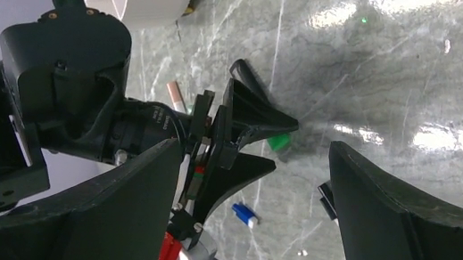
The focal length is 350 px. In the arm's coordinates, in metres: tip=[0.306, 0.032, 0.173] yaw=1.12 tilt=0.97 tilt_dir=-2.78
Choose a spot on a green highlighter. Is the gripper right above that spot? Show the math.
Green highlighter: pixel (239, 69)
Going straight down, the gripper lands at: (421, 86)
Error right in the image ≈ -0.195 m
Error up in the image ≈ -0.011 m, ignoring height (the point only appears above the landing spot because of the viewpoint)
Image right, in the arm's axes = (cos(yaw), sin(yaw)) = (cos(1.12), sin(1.12)) = (0.436, 0.900)
Image up, in the arm's axes = (-sin(yaw), cos(yaw)) = (-0.900, 0.436)
Move = error right · image right + error up · image up = -0.195 · (0.436, 0.900) + (-0.011) · (-0.900, 0.436) = (-0.075, -0.180) m
New position = tip + move = (0.306, 0.032) + (-0.075, -0.180) = (0.231, -0.148) m
Length of the move = √((-0.075)² + (-0.180)²) = 0.195 m
Lined up (within 0.02 m)? 0.195 ≥ 0.02, so no
